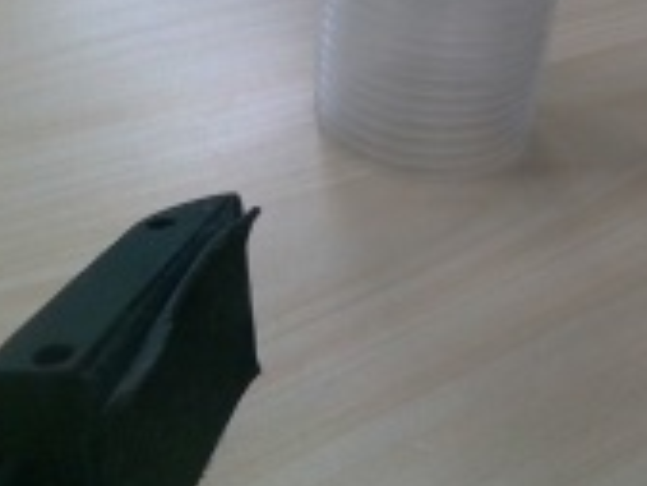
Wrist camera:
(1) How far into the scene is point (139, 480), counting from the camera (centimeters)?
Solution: ~7.6 cm
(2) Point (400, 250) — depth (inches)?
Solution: ~8.9 in
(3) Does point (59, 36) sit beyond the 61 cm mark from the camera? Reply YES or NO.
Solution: NO
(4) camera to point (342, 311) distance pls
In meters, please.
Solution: ~0.212 m
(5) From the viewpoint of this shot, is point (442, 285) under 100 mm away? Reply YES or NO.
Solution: NO
